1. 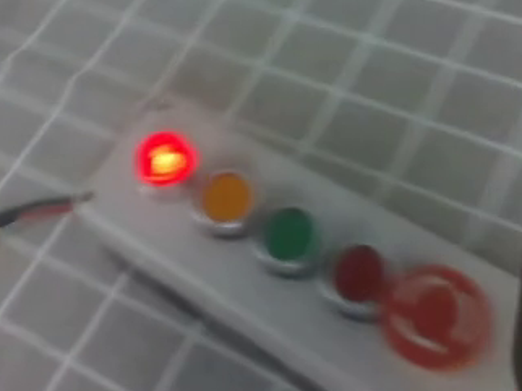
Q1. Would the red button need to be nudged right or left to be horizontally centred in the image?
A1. left

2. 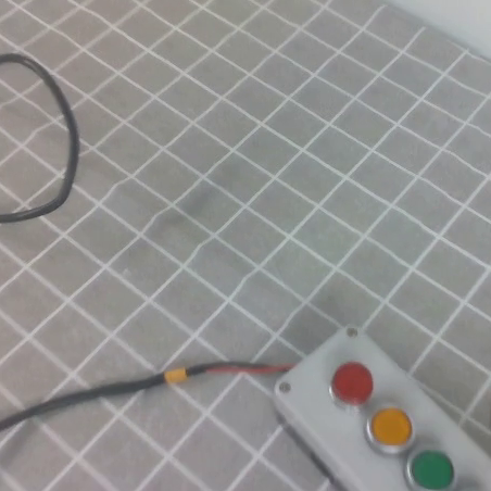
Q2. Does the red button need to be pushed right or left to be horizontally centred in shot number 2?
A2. left

